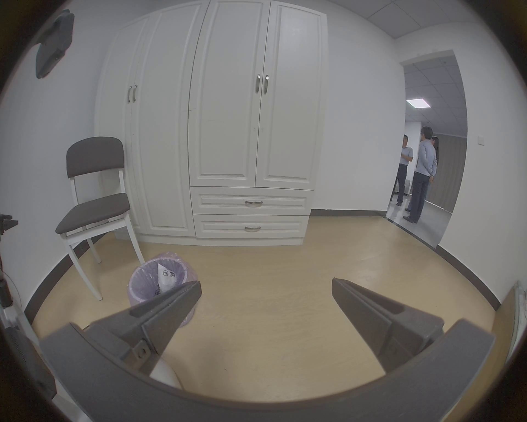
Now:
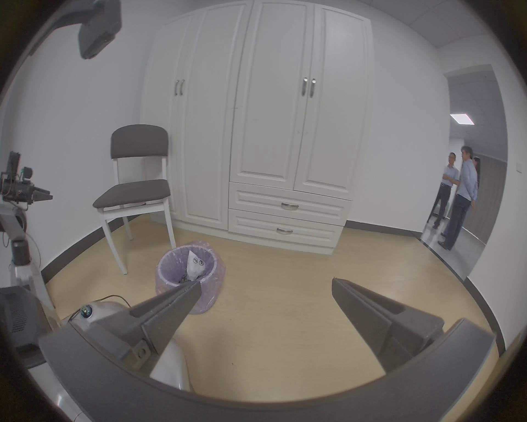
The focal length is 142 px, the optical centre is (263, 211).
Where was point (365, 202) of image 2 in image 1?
[328, 190]
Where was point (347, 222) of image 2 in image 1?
[312, 211]
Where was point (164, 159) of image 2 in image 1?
[121, 171]
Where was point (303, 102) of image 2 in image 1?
[257, 98]
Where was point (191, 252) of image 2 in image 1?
[160, 265]
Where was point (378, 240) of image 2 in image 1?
[345, 224]
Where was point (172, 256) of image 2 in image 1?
[142, 272]
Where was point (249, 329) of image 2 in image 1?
[234, 331]
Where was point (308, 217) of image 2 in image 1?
[274, 211]
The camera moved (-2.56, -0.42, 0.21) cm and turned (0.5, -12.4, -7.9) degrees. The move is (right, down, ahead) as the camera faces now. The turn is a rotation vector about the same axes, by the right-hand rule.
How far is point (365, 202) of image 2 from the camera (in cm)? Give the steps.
Match in image 1: (328, 190)
Lens distortion: too large to triangulate
Estimated depth ≈ 132.9 cm
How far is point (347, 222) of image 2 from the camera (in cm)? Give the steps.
Match in image 1: (312, 211)
Lens distortion: too large to triangulate
Estimated depth ≈ 143.5 cm
